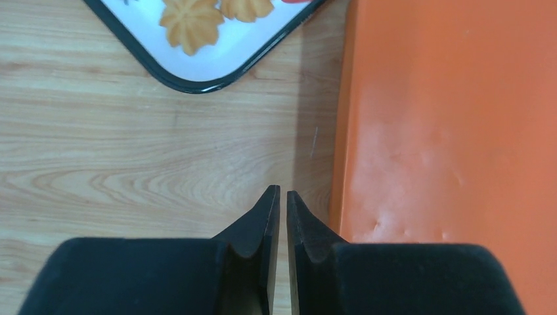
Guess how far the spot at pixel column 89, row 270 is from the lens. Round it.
3 cm

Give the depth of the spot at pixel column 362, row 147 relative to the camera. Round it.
16 cm

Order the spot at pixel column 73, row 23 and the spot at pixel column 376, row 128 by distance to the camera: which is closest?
the spot at pixel column 376, row 128

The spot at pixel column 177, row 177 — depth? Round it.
21 cm

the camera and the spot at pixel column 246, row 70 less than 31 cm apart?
yes

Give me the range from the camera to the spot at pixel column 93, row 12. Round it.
20 cm

